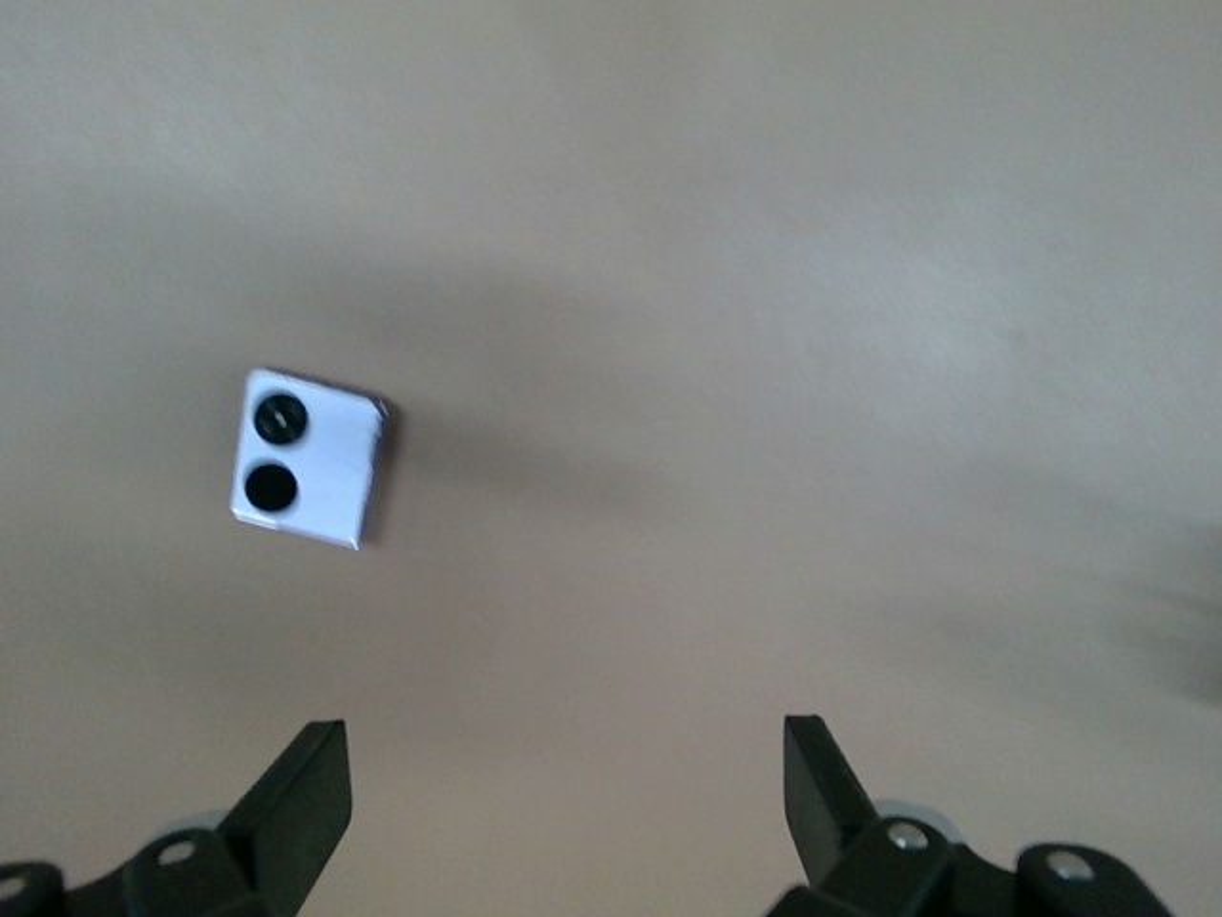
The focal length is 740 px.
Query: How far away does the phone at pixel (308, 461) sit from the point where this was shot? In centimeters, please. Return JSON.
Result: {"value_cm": 39.9}
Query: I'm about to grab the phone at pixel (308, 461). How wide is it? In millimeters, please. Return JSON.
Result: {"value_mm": 77}
